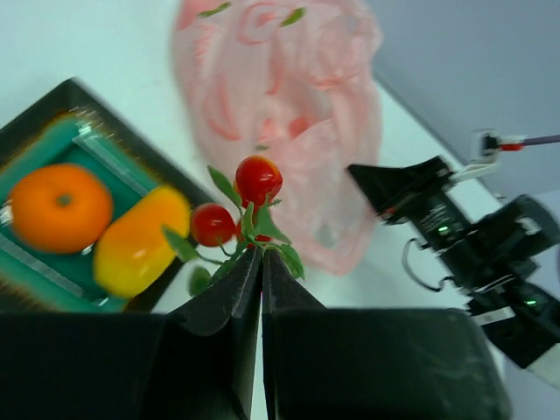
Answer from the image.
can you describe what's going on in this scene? a dark gripper at the bottom is by a sprig with small red fruits and green leaves, over a pale surface. to the left is a dark-edged green container with an orange and a yellow fruit-like item in it, and a crinkly pinkish plastic bag lies behind. on the right there's a blurry black mechanical device with a cable.
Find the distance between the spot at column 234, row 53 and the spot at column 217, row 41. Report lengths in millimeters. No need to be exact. 24 millimeters
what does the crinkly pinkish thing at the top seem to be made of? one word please plastic
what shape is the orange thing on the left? round, slightly squashed
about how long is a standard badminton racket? roughly 67 cm
